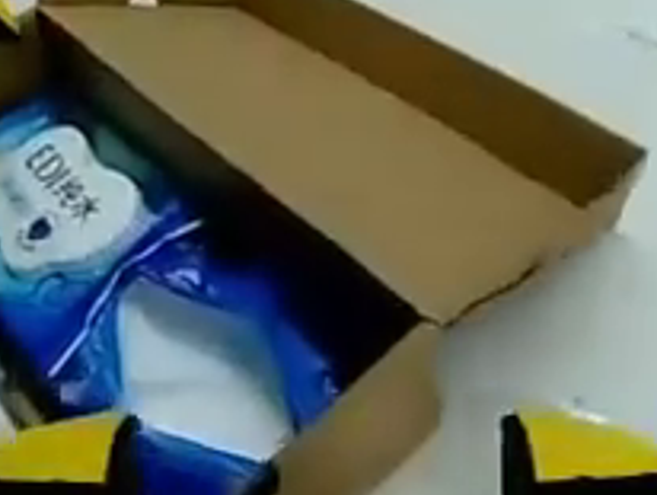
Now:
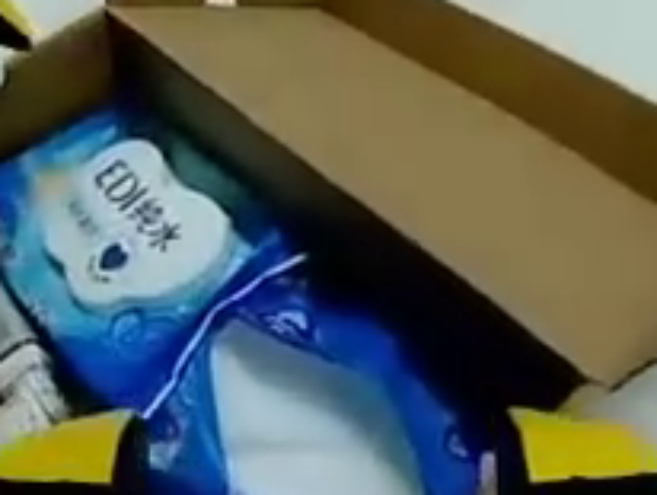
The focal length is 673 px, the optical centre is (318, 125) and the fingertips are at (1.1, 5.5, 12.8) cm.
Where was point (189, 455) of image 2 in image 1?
[97, 392]
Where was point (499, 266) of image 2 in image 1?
[365, 229]
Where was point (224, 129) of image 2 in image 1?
[140, 116]
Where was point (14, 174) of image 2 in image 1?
out of view
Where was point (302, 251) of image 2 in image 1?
[197, 217]
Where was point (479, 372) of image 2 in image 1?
[342, 316]
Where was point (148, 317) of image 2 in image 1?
[68, 280]
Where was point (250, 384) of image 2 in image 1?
[152, 334]
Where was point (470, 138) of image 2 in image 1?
[361, 122]
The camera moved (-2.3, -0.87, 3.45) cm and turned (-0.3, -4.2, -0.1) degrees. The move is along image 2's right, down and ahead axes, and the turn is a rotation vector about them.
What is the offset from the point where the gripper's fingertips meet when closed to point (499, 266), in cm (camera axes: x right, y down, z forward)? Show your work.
In image 1: (365, 229)
Lens distortion: too large to triangulate
Estimated depth ≈ 19.1 cm
Right of the camera ≈ 5.4 cm
Down from the camera ≈ 4.2 cm
Offset = (right, down, depth) − fingertips = (5.4, 4.2, 19.1) − (1.1, 5.5, 12.8) = (4.3, -1.3, 6.3) cm
Between the fingers? no
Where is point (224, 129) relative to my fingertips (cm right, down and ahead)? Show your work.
In image 1: (140, 116)
Lens distortion: too large to triangulate
Estimated depth ≈ 27.2 cm
Right of the camera = (x − centre x) × depth ÷ focal length = (224 − 318) × 27.2 ÷ 673 = -3.8 cm
Down from the camera = (y − centre y) × depth ÷ focal length = (129 − 125) × 27.2 ÷ 673 = 0.2 cm
Offset = (right, down, depth) − fingertips = (-3.8, 0.2, 27.2) − (1.1, 5.5, 12.8) = (-4.9, -5.3, 14.4) cm
Between the fingers? no
